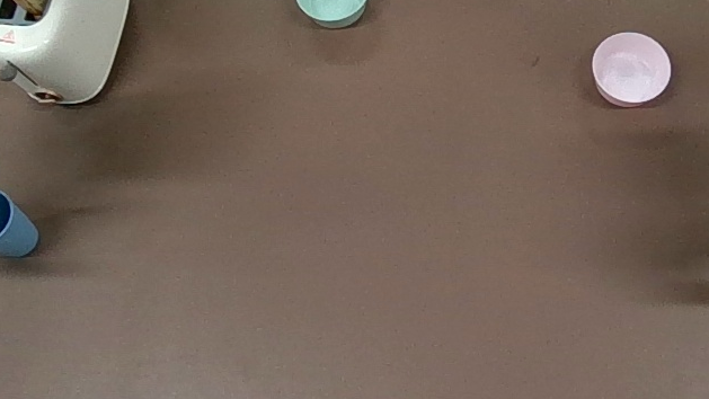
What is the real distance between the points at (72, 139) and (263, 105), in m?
0.303
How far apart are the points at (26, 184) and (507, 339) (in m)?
0.769
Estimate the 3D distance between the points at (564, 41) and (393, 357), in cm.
56.6
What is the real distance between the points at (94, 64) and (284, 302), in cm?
49.3
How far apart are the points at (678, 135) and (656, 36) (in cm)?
17.5
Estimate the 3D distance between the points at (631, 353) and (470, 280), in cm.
24.6
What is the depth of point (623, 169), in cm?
112.8
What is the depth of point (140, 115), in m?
1.184
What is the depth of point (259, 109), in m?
1.182
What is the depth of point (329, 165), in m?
1.149
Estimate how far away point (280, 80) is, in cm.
119.9
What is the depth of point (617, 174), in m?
1.125
